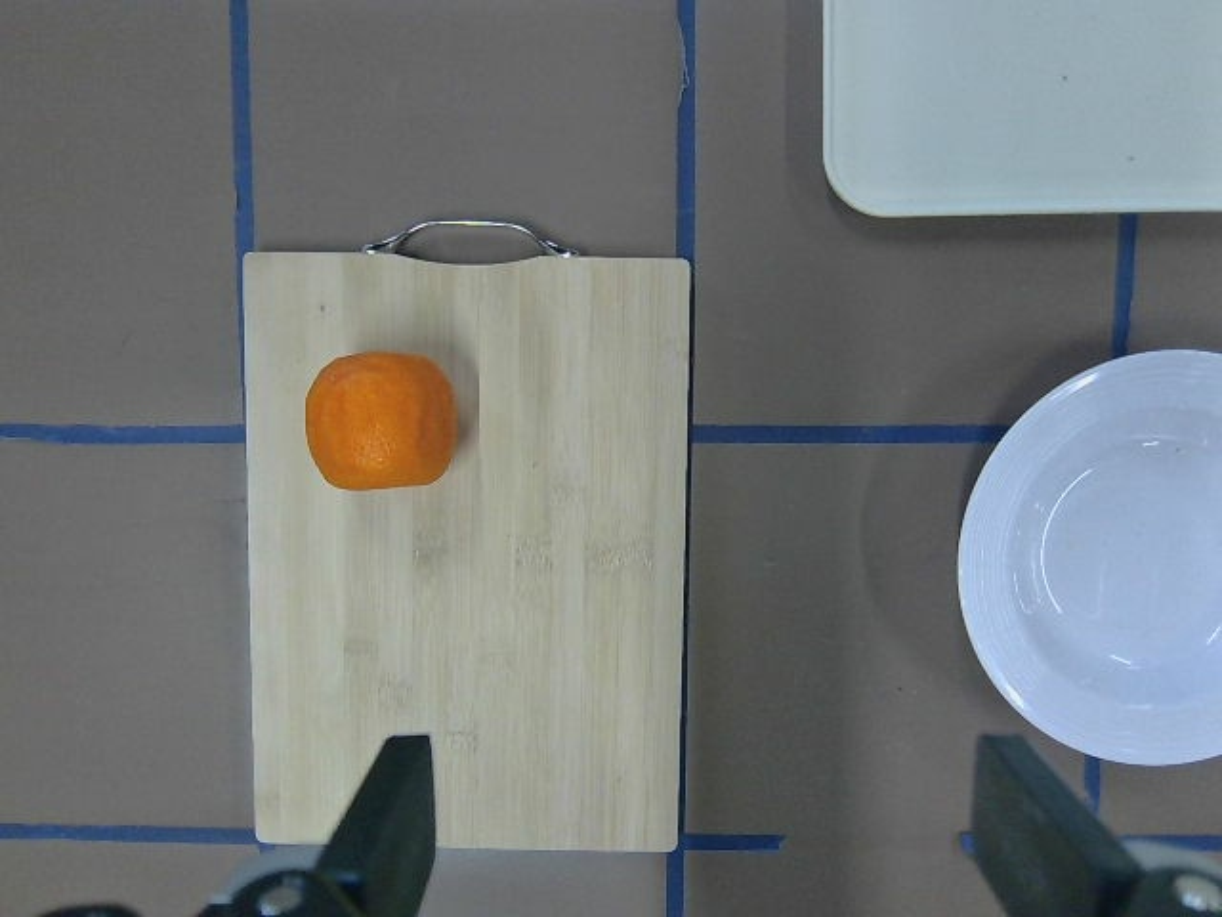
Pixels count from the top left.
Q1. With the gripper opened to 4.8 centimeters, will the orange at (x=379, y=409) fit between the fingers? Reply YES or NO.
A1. NO.

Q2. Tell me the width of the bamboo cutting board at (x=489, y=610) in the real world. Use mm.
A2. 241 millimeters.

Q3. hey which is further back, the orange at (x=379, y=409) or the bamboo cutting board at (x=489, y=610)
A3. The bamboo cutting board.

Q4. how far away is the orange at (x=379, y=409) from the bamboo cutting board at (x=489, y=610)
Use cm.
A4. 14.1 centimeters.

